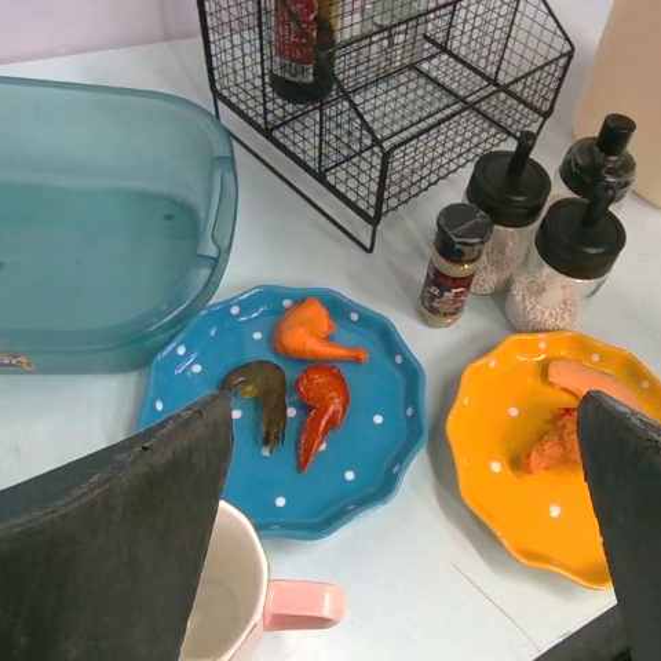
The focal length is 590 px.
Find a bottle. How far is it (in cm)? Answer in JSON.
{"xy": [598, 161], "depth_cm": 46.7}
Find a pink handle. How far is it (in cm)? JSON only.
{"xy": [302, 605], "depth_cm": 27.6}
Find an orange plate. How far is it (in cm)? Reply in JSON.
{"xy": [533, 508], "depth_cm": 41.1}
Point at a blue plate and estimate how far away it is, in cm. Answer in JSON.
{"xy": [298, 506], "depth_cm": 39.0}
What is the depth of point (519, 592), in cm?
38.8
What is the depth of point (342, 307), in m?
0.469
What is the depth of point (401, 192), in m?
0.565
